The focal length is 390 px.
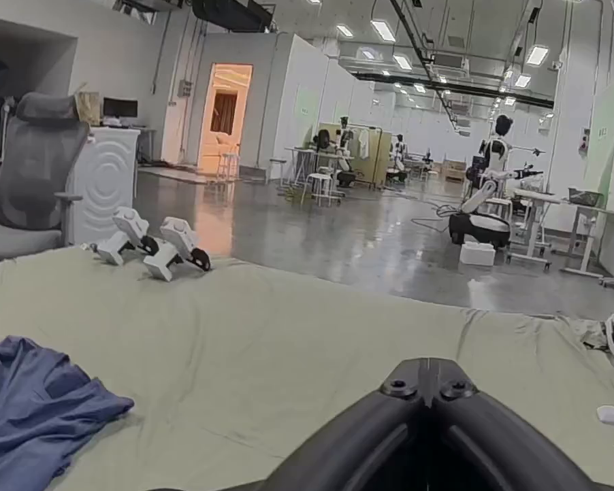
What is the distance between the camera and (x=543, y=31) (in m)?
5.415

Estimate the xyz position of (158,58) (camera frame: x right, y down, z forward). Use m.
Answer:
(-3.333, -3.684, 7.260)

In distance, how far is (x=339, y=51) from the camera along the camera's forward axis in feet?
25.117

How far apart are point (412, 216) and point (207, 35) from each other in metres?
5.861

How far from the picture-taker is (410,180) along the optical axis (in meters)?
7.049

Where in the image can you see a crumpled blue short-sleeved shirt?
[6, 430]

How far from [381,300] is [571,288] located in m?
2.651

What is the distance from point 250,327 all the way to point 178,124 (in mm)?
7652

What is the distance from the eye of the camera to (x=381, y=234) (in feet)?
14.599

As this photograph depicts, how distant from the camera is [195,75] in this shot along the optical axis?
302.81 inches

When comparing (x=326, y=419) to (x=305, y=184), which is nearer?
(x=326, y=419)

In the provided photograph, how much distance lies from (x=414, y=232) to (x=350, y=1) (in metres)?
5.475

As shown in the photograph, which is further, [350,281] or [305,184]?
[305,184]

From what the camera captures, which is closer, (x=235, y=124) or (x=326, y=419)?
(x=326, y=419)

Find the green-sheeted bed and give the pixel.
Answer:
(271, 360)

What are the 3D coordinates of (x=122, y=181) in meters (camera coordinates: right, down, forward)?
(-1.458, -0.447, 2.843)

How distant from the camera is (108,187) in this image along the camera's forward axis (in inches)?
108.08

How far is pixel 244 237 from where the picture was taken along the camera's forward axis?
12.320 ft

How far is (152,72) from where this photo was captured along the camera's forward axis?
7.336 metres
